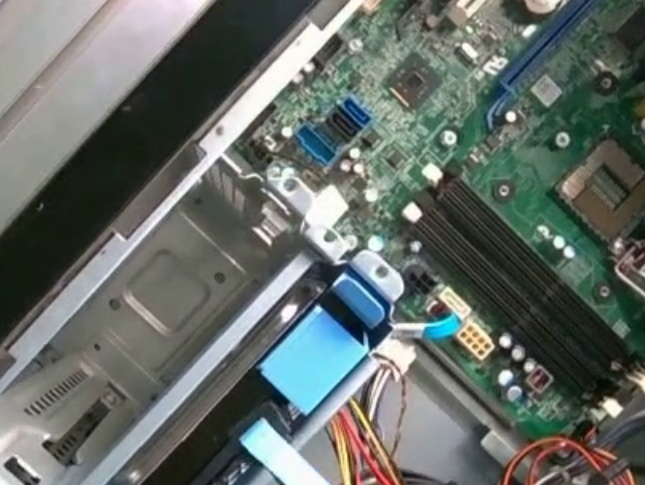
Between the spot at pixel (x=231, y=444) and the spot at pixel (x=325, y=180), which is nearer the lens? The spot at pixel (x=231, y=444).
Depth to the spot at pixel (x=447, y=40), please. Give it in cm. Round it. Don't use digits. Thirty-five centimetres.
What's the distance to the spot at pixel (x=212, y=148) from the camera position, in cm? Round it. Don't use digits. Seventeen centimetres.
